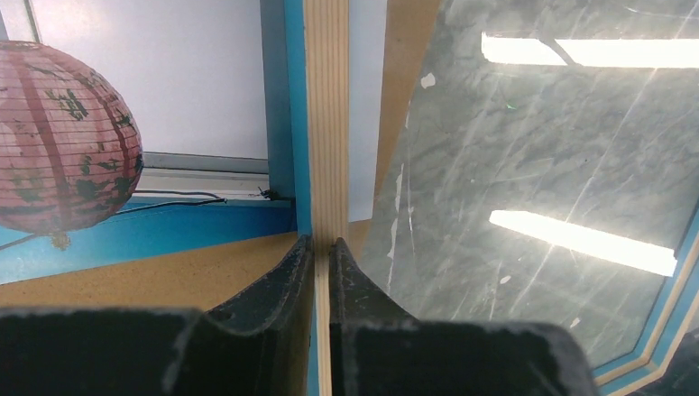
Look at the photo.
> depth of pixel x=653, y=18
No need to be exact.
About 8 inches
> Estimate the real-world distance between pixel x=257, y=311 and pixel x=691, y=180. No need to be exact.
About 14 inches
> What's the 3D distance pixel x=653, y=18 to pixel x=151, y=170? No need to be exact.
About 10 inches
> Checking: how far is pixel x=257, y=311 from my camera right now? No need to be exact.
About 3 inches
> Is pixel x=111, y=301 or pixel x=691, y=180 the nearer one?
Pixel x=111, y=301
